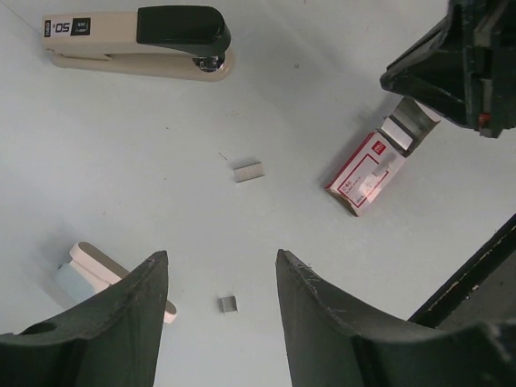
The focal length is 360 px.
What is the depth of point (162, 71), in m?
0.307
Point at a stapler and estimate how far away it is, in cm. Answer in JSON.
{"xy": [162, 41], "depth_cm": 25.4}
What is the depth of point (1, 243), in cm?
30.6
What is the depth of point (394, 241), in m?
0.332
